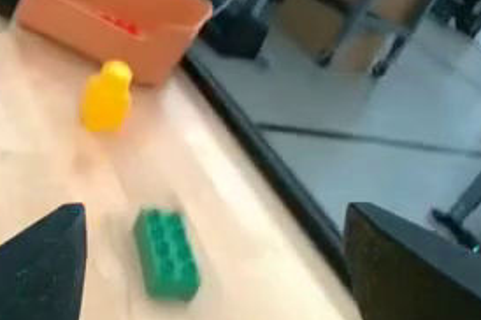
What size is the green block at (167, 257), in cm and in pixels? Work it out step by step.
Real size ~ 6.2 cm
Opposite edges: (157, 210), (176, 298)
Size in the image = sqrt((176 - 157)**2 + (298 - 210)**2) = 90 px
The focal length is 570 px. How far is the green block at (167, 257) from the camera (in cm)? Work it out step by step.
Distance = focal length * real size / size in the image = 570 * 6.2 / 90 = 39.3 cm
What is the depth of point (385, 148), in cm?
297.3
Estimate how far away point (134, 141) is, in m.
0.502
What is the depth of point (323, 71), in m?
3.607
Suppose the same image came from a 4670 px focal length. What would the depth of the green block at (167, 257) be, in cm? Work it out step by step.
Distance = focal length * real size / size in the image = 4670 * 6.2 / 90 = 321.7 cm
